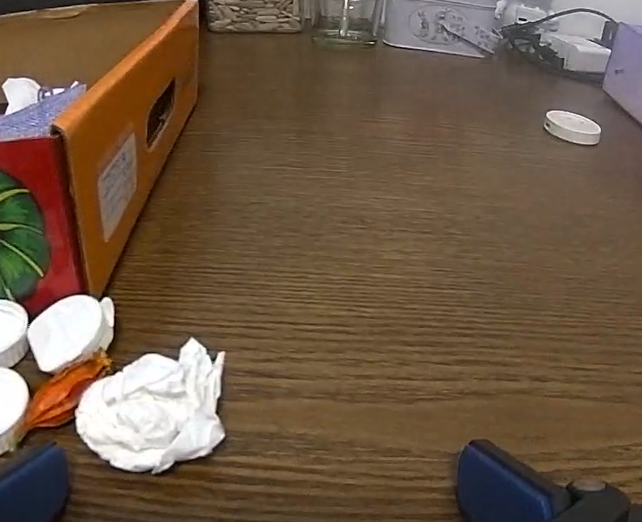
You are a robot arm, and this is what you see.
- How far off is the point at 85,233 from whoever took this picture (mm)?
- 185 millimetres or so.
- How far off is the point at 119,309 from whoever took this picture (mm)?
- 207 millimetres or so.
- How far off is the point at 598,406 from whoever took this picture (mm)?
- 181 millimetres or so.
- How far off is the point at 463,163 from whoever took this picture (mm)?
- 326 millimetres or so.
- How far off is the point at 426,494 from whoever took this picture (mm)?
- 151 millimetres or so.
